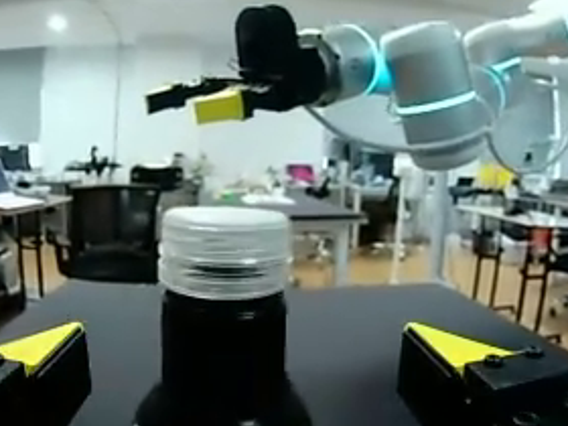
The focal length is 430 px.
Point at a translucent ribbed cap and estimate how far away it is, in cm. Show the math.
Position in the image: (218, 252)
Opposite edges: (161, 253), (291, 253)
Size in the image = 291 - 161 = 130 px
Actual size ≈ 3.7 cm
Depth = focal length × actual size / size in the image = 430 × 3.7 / 130 = 12.2 cm
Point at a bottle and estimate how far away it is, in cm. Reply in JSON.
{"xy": [224, 424], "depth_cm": 10.4}
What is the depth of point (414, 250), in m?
4.173
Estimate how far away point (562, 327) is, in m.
2.248
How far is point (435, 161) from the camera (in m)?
0.464
